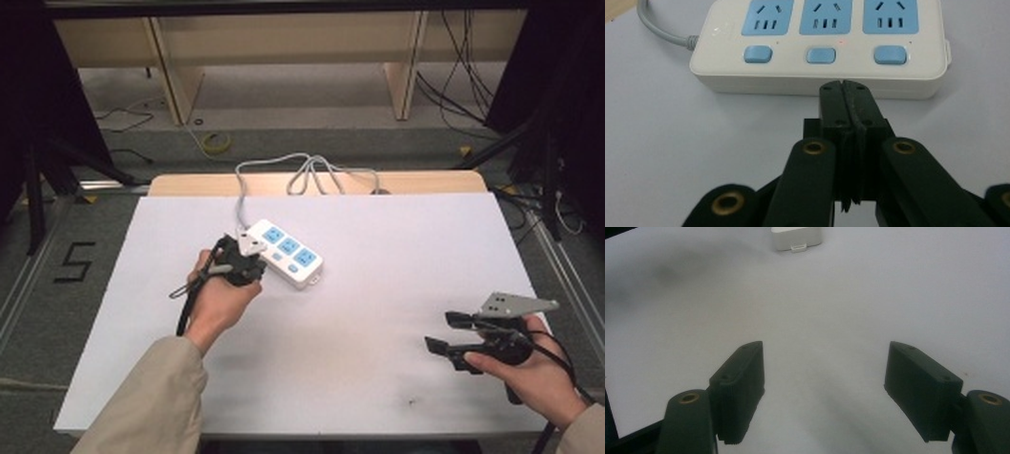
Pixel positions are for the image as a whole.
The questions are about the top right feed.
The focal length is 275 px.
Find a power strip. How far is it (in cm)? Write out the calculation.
Position in the image: (823, 40)
Endpoints: (697, 44), (948, 44)
Apparent size = 948 - 697 = 251 px
Real size: about 16.7 cm
Distance = focal length * real size / apparent size = 275 * 16.7 / 251 = 18.3 cm
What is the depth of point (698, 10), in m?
0.26
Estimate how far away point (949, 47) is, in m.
0.20
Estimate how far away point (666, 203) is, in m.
0.17
